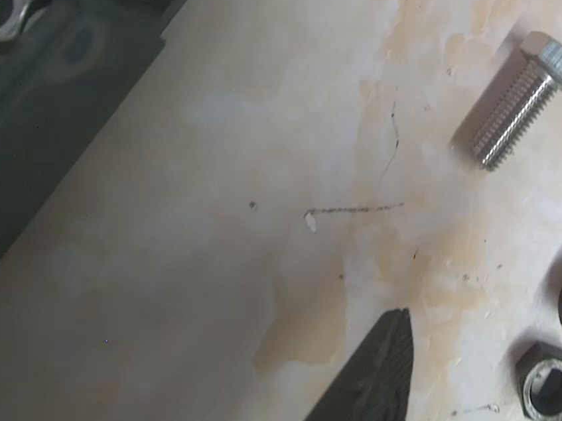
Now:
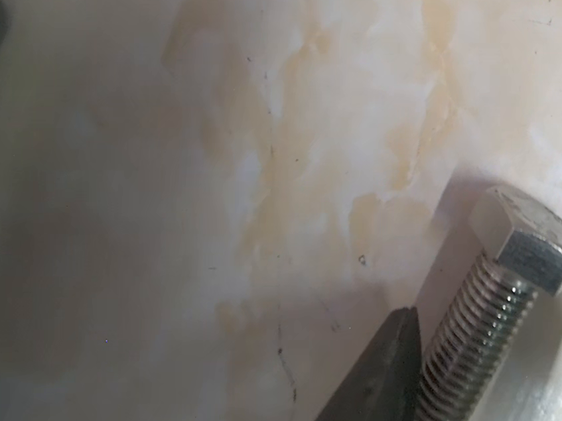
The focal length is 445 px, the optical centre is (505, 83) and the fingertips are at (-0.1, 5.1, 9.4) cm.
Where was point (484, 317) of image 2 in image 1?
[524, 97]
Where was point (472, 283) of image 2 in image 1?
[520, 77]
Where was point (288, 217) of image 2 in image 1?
[410, 38]
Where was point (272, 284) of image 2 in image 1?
[395, 75]
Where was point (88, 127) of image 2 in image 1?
out of view
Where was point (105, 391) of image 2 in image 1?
[288, 117]
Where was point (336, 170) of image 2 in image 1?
[442, 16]
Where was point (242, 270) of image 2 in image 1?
[379, 63]
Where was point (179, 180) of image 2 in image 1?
[351, 4]
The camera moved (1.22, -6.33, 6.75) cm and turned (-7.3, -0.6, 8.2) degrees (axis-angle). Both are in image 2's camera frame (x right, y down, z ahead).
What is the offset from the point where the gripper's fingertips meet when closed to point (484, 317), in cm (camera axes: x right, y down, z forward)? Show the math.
Match in image 1: (524, 97)
Lens distortion: small
Corrected for the turn = (524, 97) rotated by (7.3, 0.6, -8.2) degrees = (527, 37)
Shift in y = 37 − 317 = -280 px
Pixels from centre = 37 − 83 = -46 px
Depth = (focal length × move down − pixels from centre × move ahead) / shift = (445 × (-6.33) − (-46) × 6.75) / (-280) = (-2816.85 − (-310.5)) / (-280) = -2506.35 / (-280) = 9.0 cm
Right of the camera ≈ -0.4 cm
Down from the camera ≈ 4.4 cm
Offset = (right, down, depth) − fingertips = (-0.4, 4.4, 9.0) − (-0.1, 5.1, 9.4) = (-0.3, -0.7, -0.4) cm
Would the fingertips close on that exact spot? yes
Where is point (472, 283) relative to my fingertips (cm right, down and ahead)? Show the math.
Match in image 1: (520, 77)
Lens distortion: small
Corrected for the turn = (520, 77) rotated by (7.3, 0.6, -8.2) degrees = (520, 18)
Shift in y = 18 − 283 = -265 px
Pixels from centre = 18 − 83 = -65 px
Depth = (focal length × move down − pixels from centre × move ahead) / shift = (445 × (-6.33) − (-65) × 6.75) / (-265) = (-2816.85 − (-438.75)) / (-265) = -2378.1 / (-265) = 9.0 cm
Right of the camera ≈ -0.7 cm
Down from the camera ≈ 3.8 cm
Offset = (right, down, depth) − fingertips = (-0.7, 3.8, 9.0) − (-0.1, 5.1, 9.4) = (-0.6, -1.3, -0.4) cm
Would the fingertips close on that exact spot? maybe
